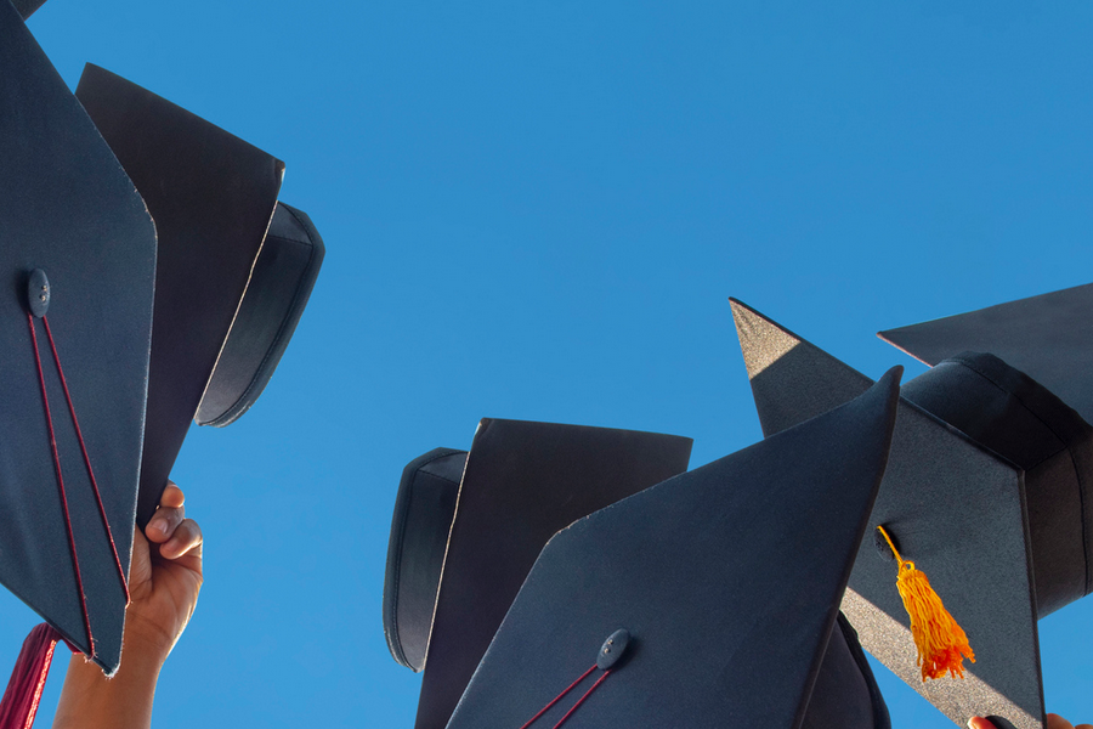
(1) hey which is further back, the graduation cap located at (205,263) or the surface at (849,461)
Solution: The graduation cap located at (205,263)
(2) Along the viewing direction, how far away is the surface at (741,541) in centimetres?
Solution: 61.5 cm
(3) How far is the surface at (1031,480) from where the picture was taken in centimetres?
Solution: 71.7 cm
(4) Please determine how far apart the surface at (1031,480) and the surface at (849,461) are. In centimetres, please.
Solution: 18.0 cm
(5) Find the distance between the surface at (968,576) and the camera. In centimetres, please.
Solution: 73.5 cm
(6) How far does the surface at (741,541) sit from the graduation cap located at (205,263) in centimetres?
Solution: 32.7 cm
